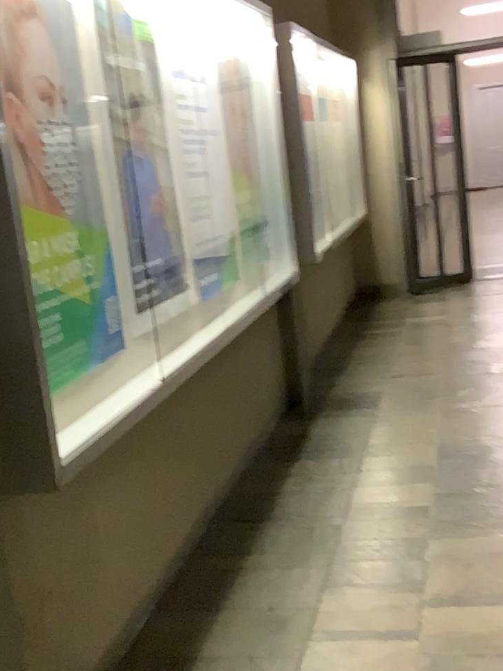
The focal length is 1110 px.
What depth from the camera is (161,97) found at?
4.00 m

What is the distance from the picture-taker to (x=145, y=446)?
142 inches

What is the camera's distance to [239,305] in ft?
15.3

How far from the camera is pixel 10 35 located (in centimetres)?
289

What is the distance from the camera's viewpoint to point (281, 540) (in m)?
4.22

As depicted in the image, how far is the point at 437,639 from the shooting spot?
322cm

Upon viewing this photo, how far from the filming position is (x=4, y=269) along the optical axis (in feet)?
8.16

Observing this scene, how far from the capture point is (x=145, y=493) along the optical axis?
361 centimetres

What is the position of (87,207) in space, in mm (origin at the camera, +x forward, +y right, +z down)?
(3298, -488, -384)

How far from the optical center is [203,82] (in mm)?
4535

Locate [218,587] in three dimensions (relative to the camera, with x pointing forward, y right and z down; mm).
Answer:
(3825, -115, 878)
